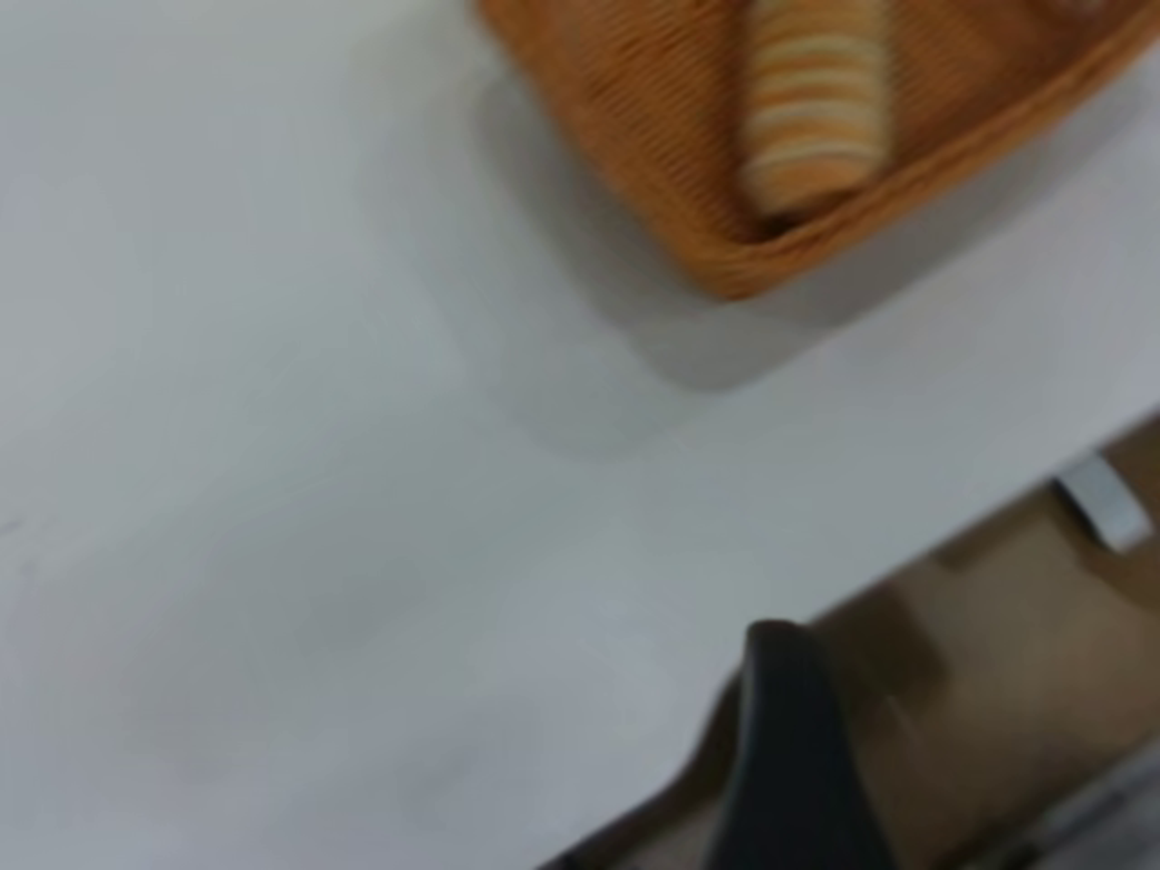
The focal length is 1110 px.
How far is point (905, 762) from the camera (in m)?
0.920
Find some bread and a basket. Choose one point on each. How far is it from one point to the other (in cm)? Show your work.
Bread: pixel (818, 100), depth ~ 46.9 cm
Basket: pixel (653, 144), depth ~ 52.1 cm
Gap across the image ~ 6.6 cm
Depth gap = 52.1 - 46.9 = 5.2 cm
Distance = sqrt(gap across the image**2 + depth gap**2) = sqrt(6.6**2 + 5.2**2) = 8.4 cm
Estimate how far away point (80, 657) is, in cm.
44.4
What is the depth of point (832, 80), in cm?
47.2
